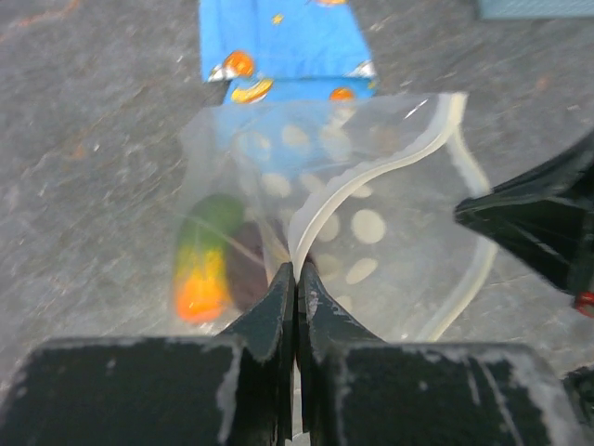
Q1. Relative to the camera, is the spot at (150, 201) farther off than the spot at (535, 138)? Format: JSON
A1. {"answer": false}

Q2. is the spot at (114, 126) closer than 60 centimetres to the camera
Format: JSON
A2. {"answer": true}

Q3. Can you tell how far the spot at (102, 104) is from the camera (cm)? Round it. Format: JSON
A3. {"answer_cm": 39}

